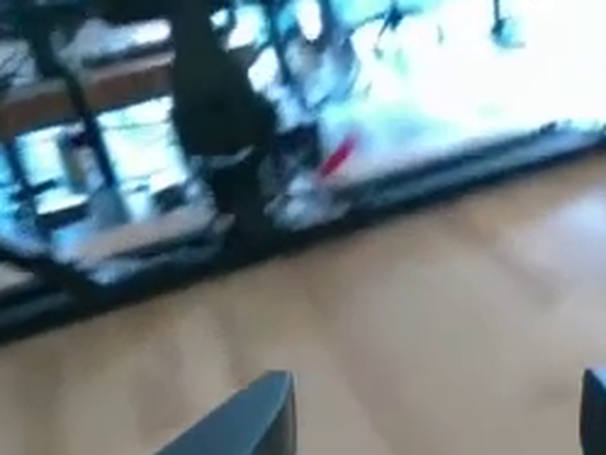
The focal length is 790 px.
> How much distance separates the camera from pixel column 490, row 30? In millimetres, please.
4711 mm
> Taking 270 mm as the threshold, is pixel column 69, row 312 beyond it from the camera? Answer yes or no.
Yes
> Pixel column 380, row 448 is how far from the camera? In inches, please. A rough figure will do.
17 in
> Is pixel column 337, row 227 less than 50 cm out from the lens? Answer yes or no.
No
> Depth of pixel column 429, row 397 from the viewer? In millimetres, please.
466 mm
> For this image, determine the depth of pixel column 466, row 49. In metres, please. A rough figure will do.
4.45 m
